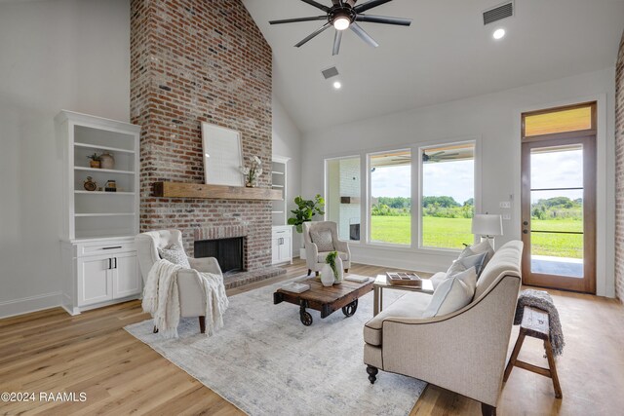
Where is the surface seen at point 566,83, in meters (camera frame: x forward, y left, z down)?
(4.19, -3.64, -1.78)

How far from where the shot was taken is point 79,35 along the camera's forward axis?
12.5ft

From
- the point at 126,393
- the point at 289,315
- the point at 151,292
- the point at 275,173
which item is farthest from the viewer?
the point at 275,173

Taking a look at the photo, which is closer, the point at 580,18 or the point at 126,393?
the point at 126,393

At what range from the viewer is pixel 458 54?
4391mm

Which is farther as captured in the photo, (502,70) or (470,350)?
(502,70)

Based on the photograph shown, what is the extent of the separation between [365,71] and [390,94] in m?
0.64

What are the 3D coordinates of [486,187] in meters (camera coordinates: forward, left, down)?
(4.83, -2.87, -0.34)

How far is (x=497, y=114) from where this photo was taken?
4.71 m

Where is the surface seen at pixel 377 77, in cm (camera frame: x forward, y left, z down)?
(520, -117, -232)

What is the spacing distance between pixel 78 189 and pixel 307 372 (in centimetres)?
372

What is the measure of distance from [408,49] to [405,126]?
144 cm

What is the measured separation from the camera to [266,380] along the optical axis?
208 centimetres

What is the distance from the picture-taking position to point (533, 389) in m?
2.00

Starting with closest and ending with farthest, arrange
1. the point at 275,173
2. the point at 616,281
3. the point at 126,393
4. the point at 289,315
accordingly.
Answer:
the point at 126,393 → the point at 289,315 → the point at 616,281 → the point at 275,173

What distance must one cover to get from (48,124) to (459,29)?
547 centimetres

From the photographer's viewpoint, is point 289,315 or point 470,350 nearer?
point 470,350

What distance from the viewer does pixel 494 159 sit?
4734 millimetres

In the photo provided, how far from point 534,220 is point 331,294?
3.62 metres

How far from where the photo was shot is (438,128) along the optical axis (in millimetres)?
5285

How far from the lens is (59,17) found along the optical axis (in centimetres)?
365

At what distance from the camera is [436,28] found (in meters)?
4.16

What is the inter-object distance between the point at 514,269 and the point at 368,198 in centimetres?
475
